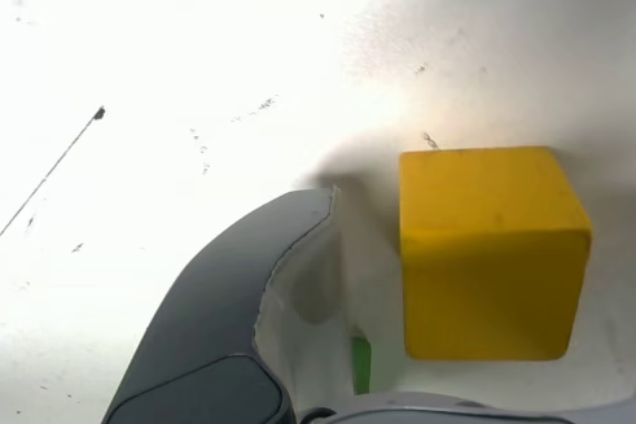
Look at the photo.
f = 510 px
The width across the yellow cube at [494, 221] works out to 1.5 inches.
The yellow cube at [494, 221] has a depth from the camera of 4.2 inches.
